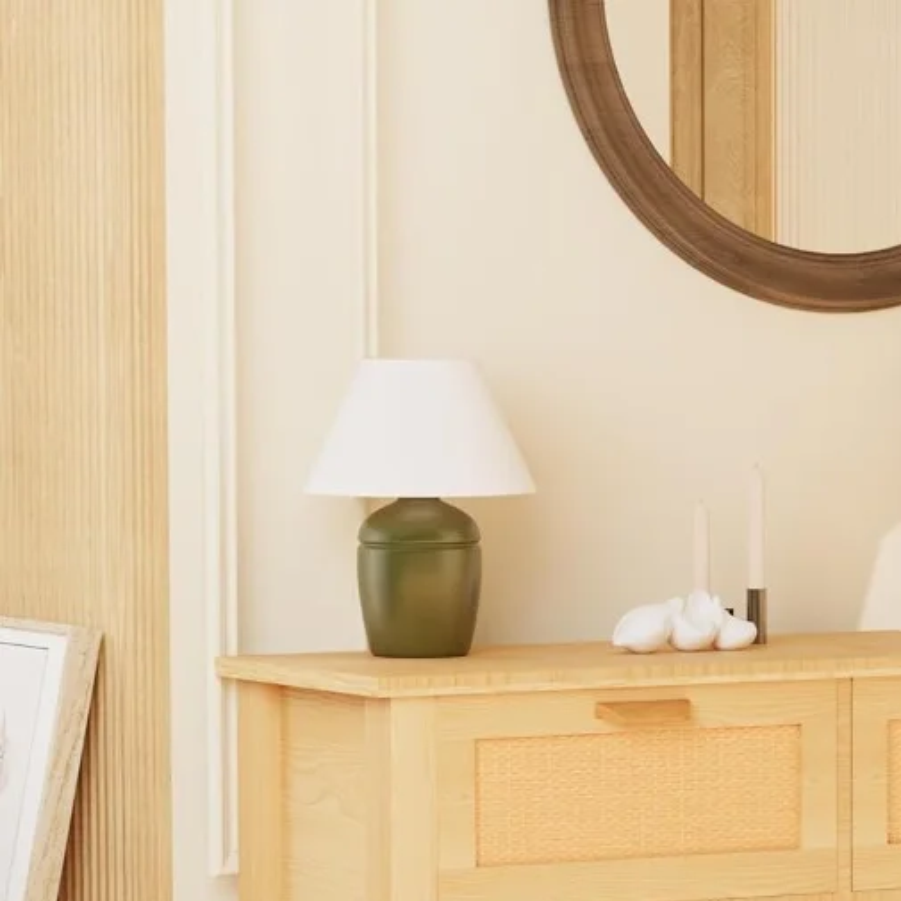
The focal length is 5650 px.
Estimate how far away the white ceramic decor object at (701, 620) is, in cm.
600.0
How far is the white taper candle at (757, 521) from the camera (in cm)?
621.7
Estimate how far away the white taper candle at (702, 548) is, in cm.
617.7
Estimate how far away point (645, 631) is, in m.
5.972
